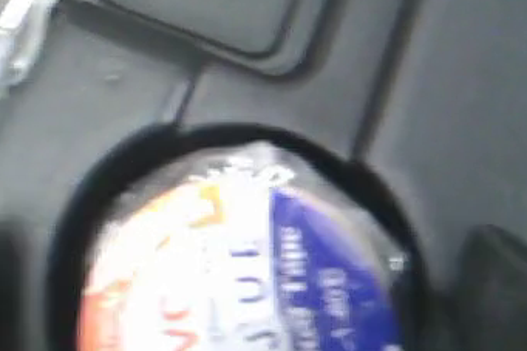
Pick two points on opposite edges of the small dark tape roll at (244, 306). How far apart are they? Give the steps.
Actual span ~ 4.8 cm
Edge pixels: (78, 313), (397, 313)
Span in the image = 397 - 78 = 319 px
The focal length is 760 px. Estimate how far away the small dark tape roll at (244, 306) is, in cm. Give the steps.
Depth = focal length * actual span / span in the image = 760 * 4.8 / 319 = 11.4 cm
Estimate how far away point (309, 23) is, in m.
0.148
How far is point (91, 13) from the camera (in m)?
0.144
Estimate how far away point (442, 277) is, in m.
0.124
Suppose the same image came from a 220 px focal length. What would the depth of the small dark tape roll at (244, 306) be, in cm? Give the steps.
Depth = focal length * actual span / span in the image = 220 * 4.8 / 319 = 3.3 cm
